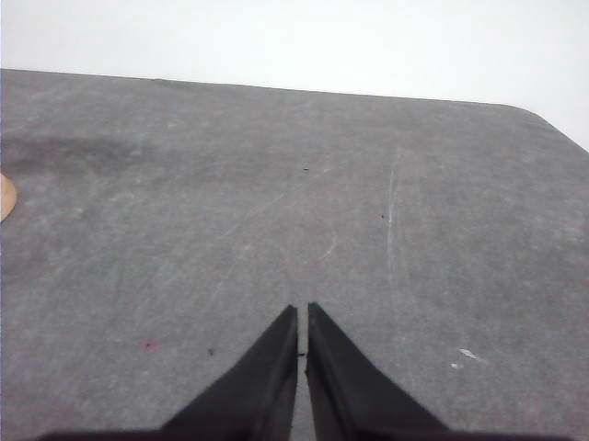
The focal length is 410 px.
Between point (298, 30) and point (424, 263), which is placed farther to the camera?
point (298, 30)

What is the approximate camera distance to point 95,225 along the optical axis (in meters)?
0.340

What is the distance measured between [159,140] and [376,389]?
46.3 cm

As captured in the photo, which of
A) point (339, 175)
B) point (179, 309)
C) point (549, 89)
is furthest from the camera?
point (549, 89)

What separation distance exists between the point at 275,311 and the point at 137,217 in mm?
158

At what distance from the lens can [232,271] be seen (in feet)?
1.002

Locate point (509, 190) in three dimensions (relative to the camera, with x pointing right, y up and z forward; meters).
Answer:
(0.221, 0.031, 0.447)

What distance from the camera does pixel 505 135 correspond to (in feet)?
1.926

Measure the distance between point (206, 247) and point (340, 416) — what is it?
267 millimetres

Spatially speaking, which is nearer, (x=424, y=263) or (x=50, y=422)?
(x=50, y=422)

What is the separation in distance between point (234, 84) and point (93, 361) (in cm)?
54.7

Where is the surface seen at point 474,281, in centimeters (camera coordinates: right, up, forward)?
(13.0, -4.7, 31.7)

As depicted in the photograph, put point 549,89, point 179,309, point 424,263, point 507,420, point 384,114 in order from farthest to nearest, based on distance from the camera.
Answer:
1. point 549,89
2. point 384,114
3. point 424,263
4. point 179,309
5. point 507,420

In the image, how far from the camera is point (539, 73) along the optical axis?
0.670 m

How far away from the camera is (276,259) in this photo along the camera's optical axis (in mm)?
321

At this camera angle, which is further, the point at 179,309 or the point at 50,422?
the point at 179,309

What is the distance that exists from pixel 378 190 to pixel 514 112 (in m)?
0.395

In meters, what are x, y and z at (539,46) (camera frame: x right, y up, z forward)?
(0.368, 0.269, 0.649)

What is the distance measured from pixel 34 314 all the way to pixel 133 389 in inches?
3.54

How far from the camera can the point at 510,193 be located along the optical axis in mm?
441

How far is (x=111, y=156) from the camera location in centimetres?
44.4

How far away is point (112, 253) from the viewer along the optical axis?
0.312 meters

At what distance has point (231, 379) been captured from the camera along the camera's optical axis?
0.269 feet
